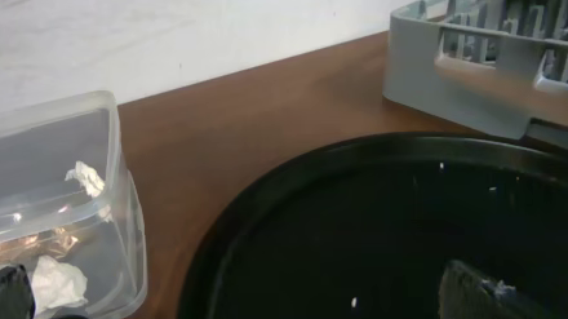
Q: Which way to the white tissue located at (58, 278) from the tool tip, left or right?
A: Left
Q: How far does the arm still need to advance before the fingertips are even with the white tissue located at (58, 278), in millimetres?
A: 145 millimetres
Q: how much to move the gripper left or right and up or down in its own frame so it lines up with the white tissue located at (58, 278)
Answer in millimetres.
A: Left: 124 millimetres, down: 142 millimetres
